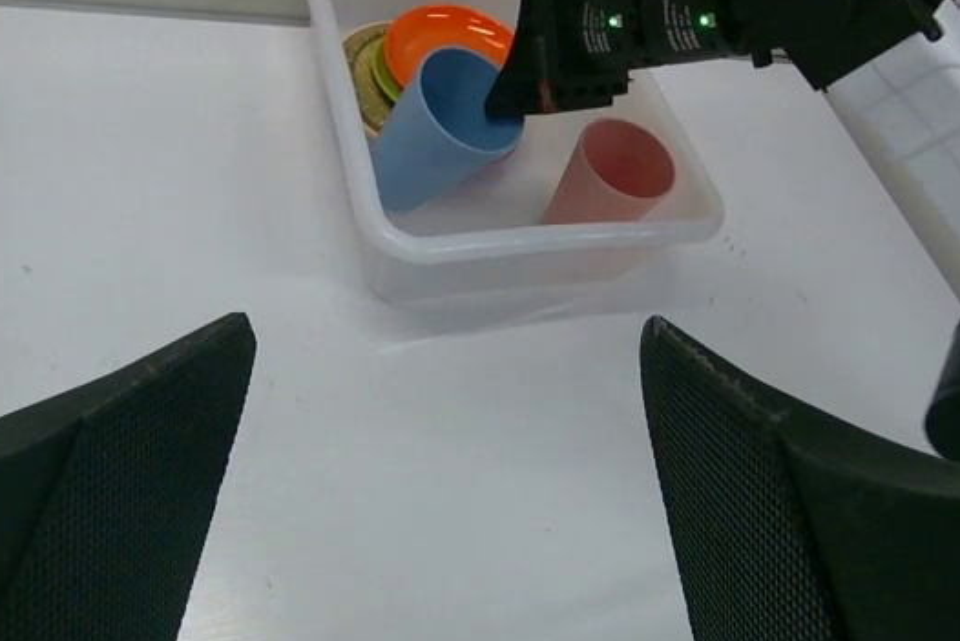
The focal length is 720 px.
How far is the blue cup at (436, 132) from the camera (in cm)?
53.0
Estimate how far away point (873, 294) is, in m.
0.781
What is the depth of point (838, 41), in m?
0.346
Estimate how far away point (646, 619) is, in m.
0.510
